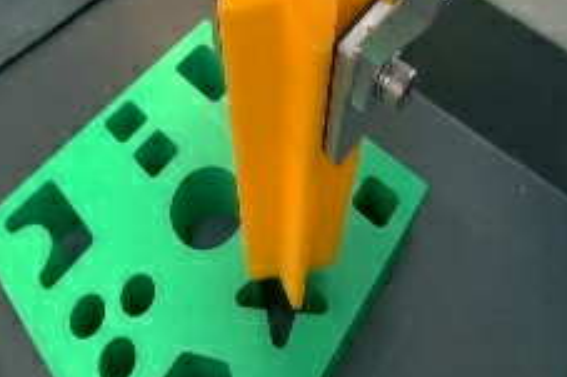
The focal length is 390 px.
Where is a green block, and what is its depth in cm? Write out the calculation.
Position in the image: (101, 255)
Opposite edges: (44, 165), (327, 374)
Size in the image = sqrt((327 - 44)^2 + (374 - 165)^2) = 352 px
True size ≈ 23.5 cm
Depth = focal length * true size / size in the image = 390 * 23.5 / 352 = 26.0 cm
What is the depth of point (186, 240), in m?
0.307
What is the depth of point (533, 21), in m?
0.067
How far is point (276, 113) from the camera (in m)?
0.145
